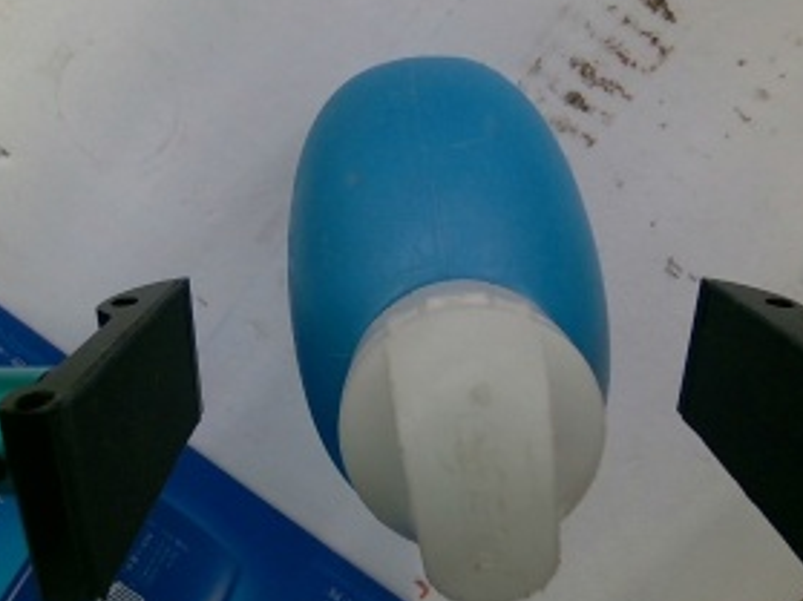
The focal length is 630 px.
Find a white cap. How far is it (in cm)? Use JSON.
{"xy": [473, 406], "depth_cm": 6.7}
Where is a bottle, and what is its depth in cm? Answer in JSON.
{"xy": [447, 294], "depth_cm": 7.8}
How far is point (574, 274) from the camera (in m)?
0.10
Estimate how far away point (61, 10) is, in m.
0.24
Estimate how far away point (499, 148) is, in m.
0.10
